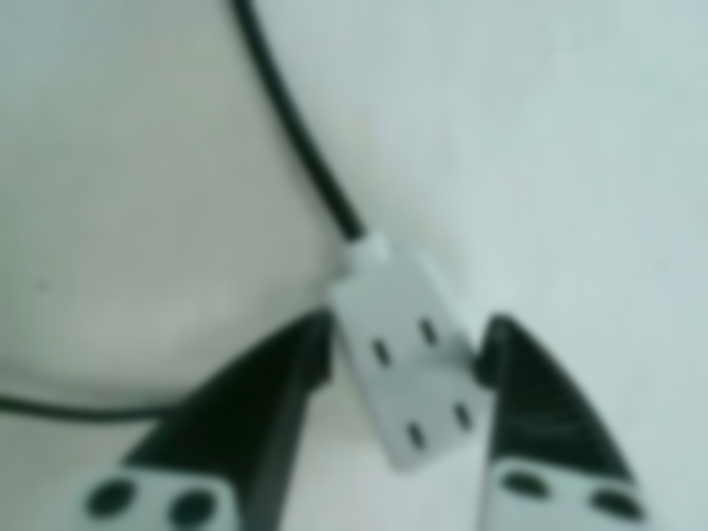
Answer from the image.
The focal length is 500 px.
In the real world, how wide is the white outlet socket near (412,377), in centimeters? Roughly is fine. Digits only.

3

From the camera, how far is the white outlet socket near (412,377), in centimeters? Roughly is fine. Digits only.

12

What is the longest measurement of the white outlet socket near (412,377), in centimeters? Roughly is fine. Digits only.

6

